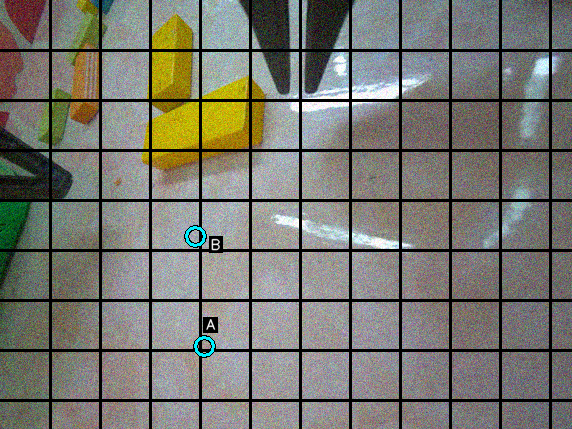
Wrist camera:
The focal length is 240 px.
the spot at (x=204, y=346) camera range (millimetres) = 126
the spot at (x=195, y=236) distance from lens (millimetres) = 145
